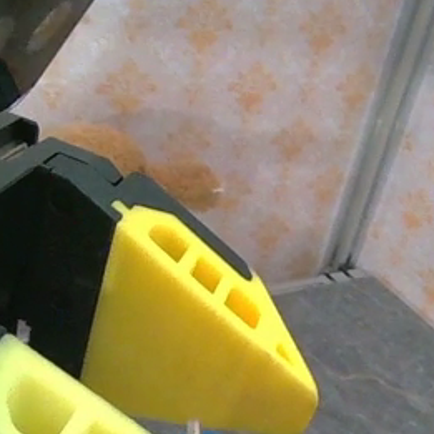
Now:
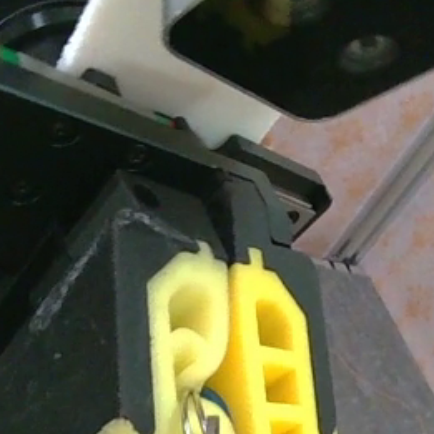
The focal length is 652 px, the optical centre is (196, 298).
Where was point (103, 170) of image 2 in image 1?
moved
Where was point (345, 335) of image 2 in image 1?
[374, 351]
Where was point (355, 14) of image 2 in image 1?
moved
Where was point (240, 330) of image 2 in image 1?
moved
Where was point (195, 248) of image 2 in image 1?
moved
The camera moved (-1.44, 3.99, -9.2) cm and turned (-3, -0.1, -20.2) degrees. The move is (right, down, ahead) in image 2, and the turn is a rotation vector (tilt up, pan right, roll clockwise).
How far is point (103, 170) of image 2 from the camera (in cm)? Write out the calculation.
In image 1: it moved, so can't triangulate
Depth by eye ≈ 12.2 cm
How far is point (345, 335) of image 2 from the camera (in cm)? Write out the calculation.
In image 1: (374, 351)
Lens distortion: small
Without the rotation = (374, 351) rotated by (3, 0.1, 20.2) degrees = (351, 376)
Shift in y = 376 − 335 = 41 px
Pixels from centre = 376 − 298 = 78 px
Depth = (focal length × move down − pixels from centre × move ahead) / shift = (652 × 3.99 − 78 × (-9.2)) / 41 = (2601.48 − (-717.6)) / 41 = 3319.08 / 41 = 81.0 cm
